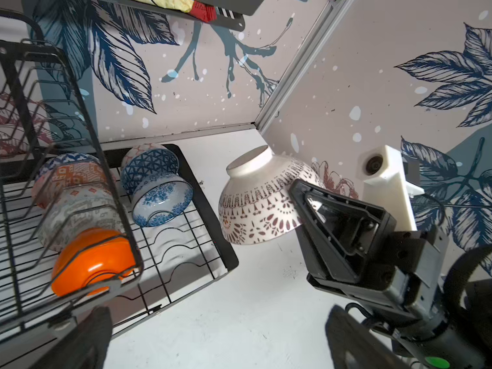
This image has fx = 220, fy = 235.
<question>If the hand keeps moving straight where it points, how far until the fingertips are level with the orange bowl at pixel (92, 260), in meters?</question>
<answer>0.157</answer>
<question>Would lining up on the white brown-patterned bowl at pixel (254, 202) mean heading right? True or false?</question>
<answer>true</answer>
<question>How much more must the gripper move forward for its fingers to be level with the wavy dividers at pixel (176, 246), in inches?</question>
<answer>10.8</answer>
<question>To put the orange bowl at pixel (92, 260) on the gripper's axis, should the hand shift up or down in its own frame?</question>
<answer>down</answer>
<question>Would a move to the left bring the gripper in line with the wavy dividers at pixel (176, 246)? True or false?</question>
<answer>true</answer>
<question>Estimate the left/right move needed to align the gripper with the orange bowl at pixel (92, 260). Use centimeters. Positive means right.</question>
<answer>-16.0</answer>
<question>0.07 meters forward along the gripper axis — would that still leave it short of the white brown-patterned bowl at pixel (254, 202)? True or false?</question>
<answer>true</answer>
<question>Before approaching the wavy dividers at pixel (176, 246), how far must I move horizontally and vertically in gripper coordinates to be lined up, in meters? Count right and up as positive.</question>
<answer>-0.074, -0.192</answer>
